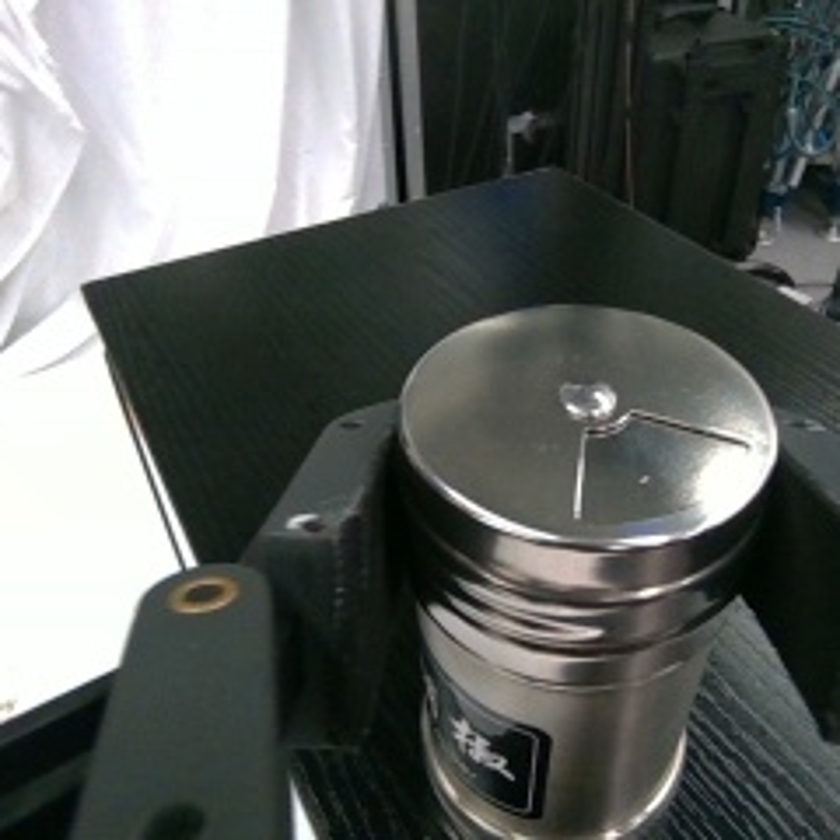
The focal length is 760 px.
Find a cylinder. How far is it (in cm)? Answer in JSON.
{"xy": [586, 428], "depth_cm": 6.5}
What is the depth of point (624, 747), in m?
0.077
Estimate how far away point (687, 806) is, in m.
0.127
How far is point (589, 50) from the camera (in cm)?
122.1
